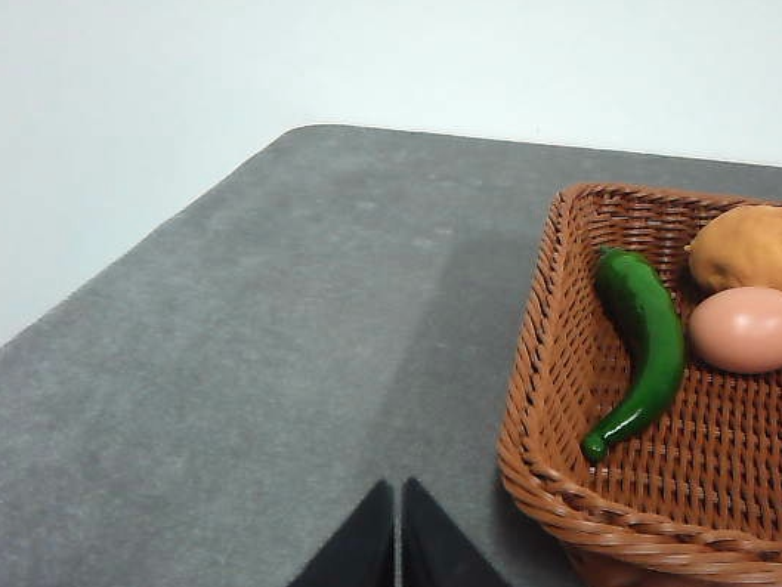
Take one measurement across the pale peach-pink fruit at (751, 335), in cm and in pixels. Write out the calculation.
Real size ≈ 4.4 cm
Edges: (751, 287), (751, 373)
Size in pixels = 373 − 287 = 86 px
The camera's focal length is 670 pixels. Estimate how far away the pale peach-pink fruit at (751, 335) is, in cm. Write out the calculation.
Depth = focal length × real size ÷ size in pixels = 670 × 4.4 ÷ 86 = 34.3 cm
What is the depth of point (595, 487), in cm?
27.5
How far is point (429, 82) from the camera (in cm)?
68.5
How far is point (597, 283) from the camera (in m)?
0.390
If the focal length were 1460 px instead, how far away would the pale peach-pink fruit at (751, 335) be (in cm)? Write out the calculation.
Depth = focal length × real size ÷ size in pixels = 1460 × 4.4 ÷ 86 = 74.7 cm
